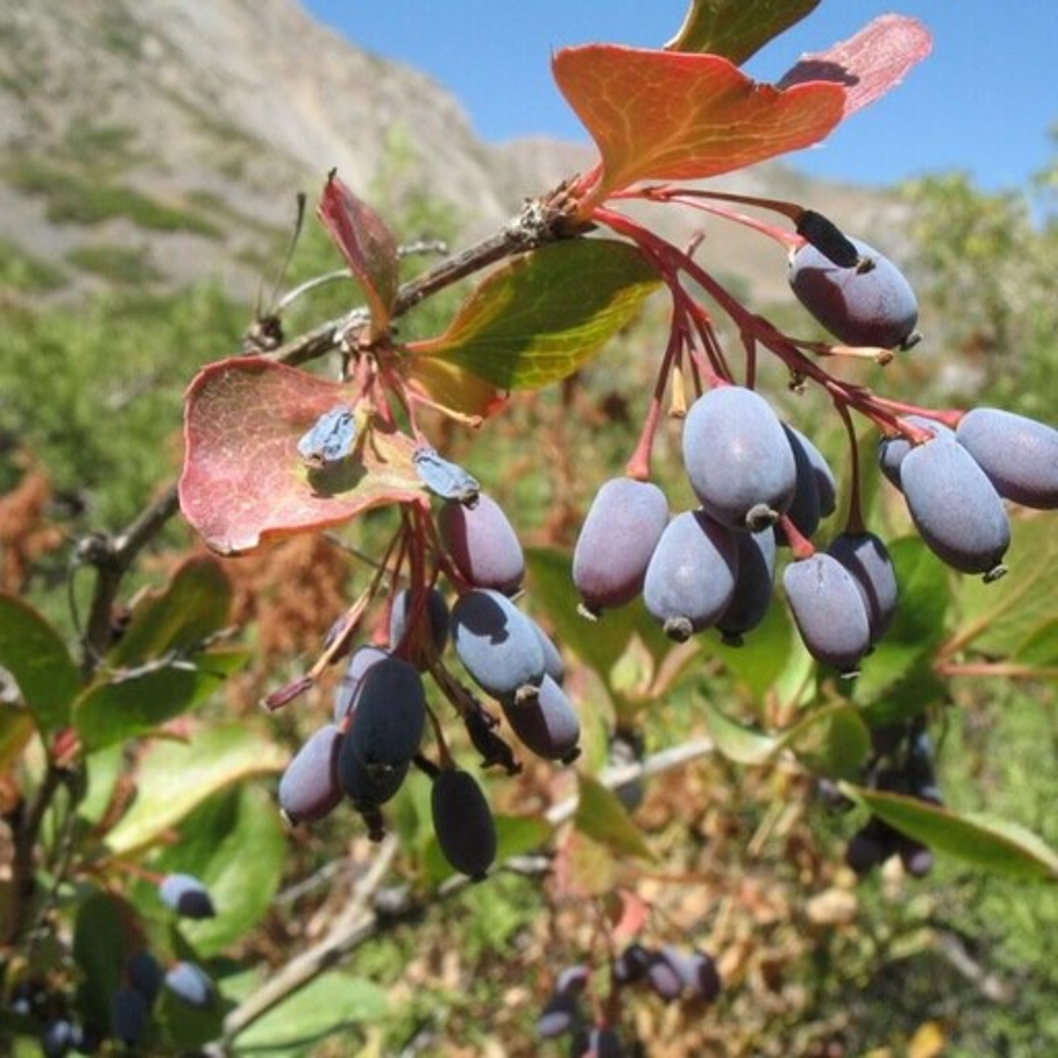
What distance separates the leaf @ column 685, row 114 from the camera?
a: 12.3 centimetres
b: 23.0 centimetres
a: 12.3 centimetres
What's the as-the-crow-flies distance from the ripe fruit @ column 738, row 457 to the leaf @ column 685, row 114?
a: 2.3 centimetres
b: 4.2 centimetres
a: 2.3 centimetres
